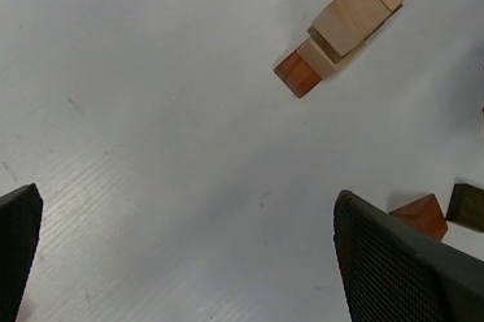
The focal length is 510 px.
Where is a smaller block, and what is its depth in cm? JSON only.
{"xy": [472, 207], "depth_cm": 37.5}
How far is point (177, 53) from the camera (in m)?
0.379
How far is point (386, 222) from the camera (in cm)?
11.3
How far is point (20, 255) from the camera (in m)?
0.133
